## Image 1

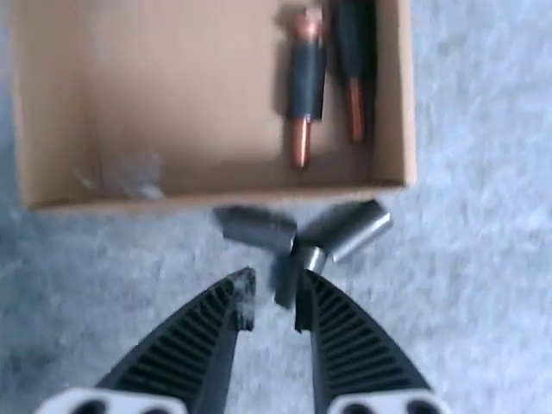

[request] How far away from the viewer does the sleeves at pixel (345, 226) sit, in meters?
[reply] 0.187 m.
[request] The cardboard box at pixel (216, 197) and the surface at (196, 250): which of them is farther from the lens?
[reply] The surface at (196, 250).
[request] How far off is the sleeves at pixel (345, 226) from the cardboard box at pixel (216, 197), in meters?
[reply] 0.066 m.
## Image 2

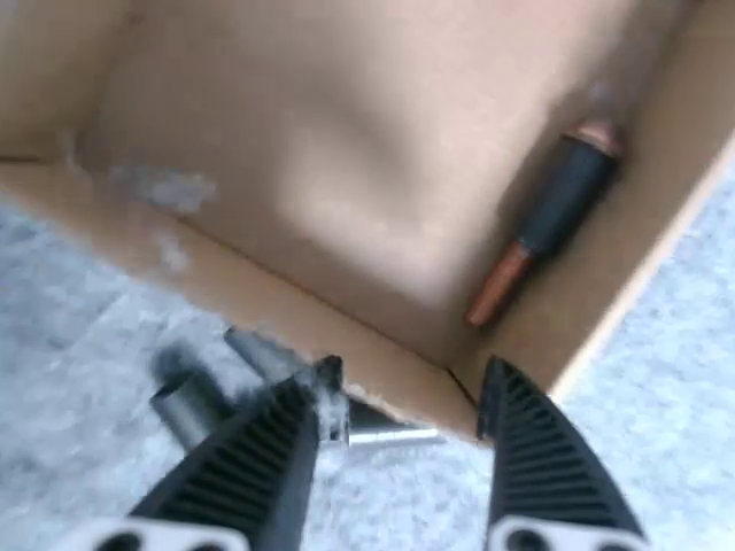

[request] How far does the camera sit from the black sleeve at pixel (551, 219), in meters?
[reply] 0.163 m.
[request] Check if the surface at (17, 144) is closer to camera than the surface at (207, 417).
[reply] Yes.
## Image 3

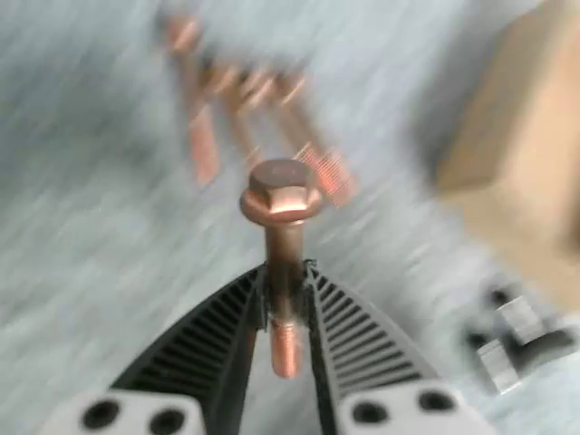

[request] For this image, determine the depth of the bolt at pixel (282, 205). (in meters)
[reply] 0.104 m.
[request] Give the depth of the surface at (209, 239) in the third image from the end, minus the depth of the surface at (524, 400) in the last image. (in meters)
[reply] -0.076 m.
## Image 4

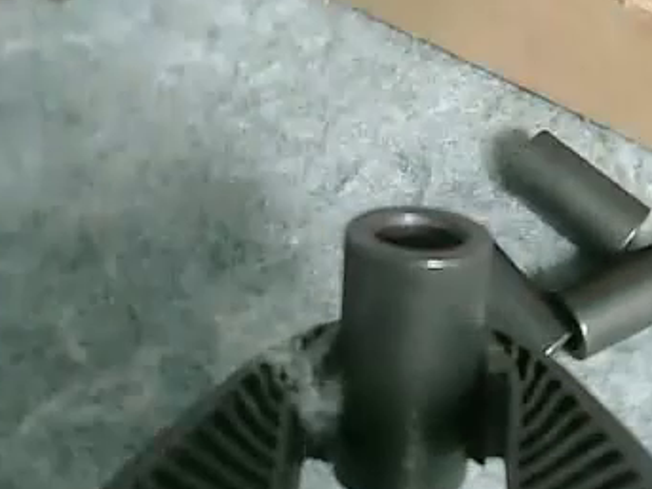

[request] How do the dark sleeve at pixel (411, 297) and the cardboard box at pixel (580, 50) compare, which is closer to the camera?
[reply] The dark sleeve.
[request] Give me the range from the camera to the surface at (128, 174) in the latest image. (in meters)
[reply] 0.217 m.
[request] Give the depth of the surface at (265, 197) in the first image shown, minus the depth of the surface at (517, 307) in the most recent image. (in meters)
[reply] -0.040 m.
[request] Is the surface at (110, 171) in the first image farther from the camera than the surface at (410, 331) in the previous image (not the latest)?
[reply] No.
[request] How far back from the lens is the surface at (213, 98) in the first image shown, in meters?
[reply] 0.199 m.
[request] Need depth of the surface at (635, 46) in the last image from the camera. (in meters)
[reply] 0.190 m.
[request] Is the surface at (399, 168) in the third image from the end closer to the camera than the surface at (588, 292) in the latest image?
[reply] Yes.
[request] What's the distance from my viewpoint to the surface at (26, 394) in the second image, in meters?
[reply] 0.172 m.
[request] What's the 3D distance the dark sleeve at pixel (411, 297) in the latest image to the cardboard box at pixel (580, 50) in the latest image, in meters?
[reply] 0.126 m.
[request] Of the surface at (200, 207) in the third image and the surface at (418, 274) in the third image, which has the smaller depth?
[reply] The surface at (200, 207) in the third image.
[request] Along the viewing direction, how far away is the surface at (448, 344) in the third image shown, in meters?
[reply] 0.257 m.
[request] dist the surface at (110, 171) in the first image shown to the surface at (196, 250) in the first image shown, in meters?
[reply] 0.060 m.
